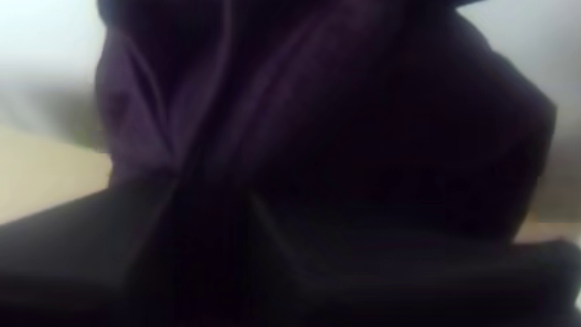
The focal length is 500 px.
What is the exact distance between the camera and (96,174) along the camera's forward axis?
1.852 ft

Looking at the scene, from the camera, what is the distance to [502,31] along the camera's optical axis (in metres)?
0.497

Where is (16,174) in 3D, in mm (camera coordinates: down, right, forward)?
(29, -353, 584)

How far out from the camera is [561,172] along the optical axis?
0.638m

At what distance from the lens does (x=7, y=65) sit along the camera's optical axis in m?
0.931

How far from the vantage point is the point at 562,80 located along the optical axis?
0.519 metres

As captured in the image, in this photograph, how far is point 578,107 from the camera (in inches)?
21.35

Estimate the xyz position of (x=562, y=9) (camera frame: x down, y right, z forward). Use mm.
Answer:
(-141, 292, 449)

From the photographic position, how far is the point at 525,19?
0.475 metres

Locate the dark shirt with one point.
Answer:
(371,75)

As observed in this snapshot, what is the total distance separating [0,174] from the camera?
0.590 m

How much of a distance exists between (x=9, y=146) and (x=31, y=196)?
0.119 metres
